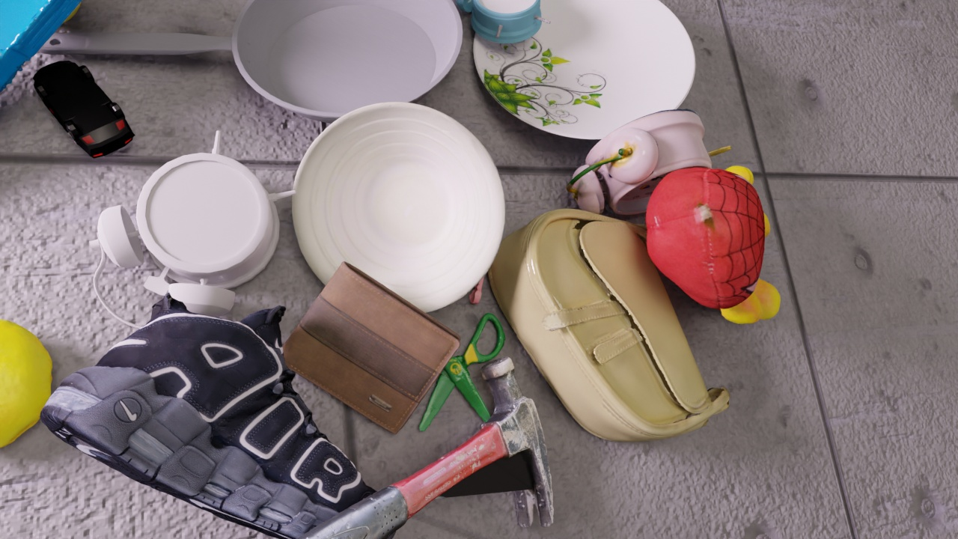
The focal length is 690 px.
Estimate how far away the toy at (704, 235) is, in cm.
63.6
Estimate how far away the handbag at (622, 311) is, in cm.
62.9
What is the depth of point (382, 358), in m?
0.550
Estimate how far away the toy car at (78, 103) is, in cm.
55.5
